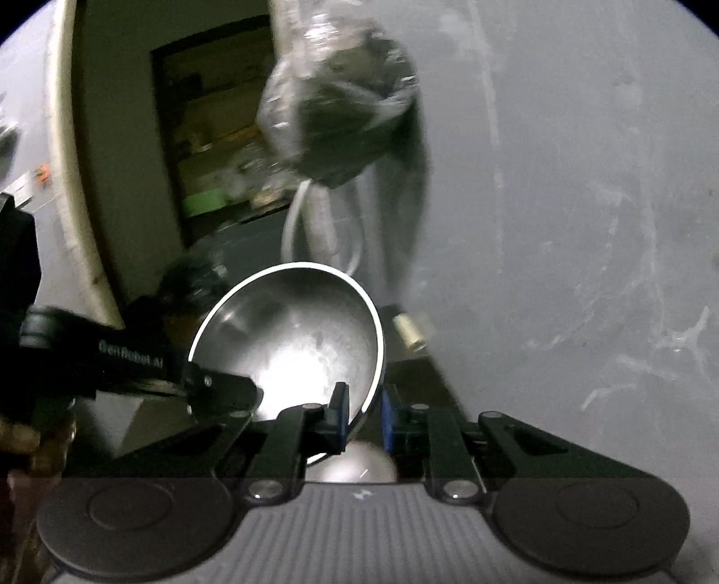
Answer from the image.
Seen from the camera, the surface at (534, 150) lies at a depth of 6.5 inches.
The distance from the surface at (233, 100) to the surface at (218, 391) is 84.5 inches.
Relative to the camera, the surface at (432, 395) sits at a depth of 16.3 inches.
